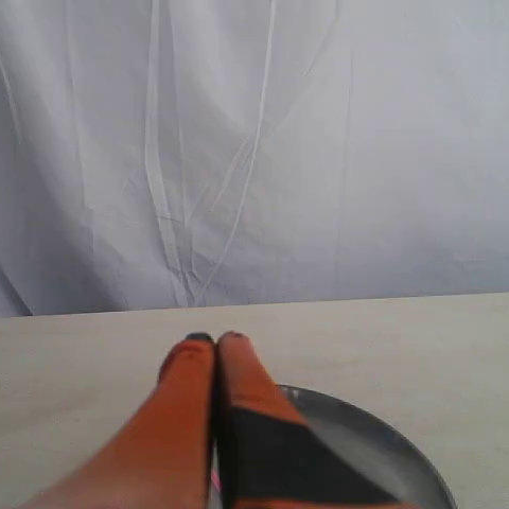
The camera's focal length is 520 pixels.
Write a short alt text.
An orange and black gripper reaches over a dark round dish on a light wooden table, with a pale sheet hanging behind.
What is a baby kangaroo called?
A joey
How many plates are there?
There is one plate.
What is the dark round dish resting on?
It is resting on the pale wooden table.
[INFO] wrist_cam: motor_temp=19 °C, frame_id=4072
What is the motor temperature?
The motor temperature is 19 °C.
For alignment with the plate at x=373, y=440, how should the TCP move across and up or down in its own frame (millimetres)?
right 123 mm, down 223 mm
